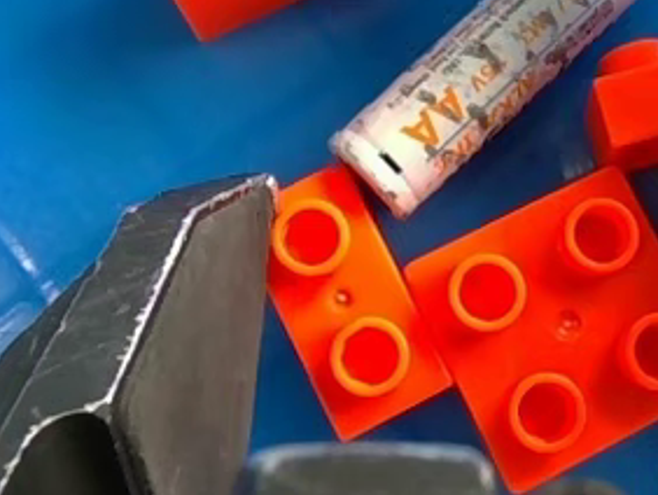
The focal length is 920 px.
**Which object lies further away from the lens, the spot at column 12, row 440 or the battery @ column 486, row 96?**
battery @ column 486, row 96

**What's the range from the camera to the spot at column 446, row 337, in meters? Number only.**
0.109

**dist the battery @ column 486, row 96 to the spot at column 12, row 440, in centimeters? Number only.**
6.9

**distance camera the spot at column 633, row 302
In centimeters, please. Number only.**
10.7

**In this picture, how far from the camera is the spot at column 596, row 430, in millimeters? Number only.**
106

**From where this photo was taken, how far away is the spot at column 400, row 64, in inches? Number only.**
4.9

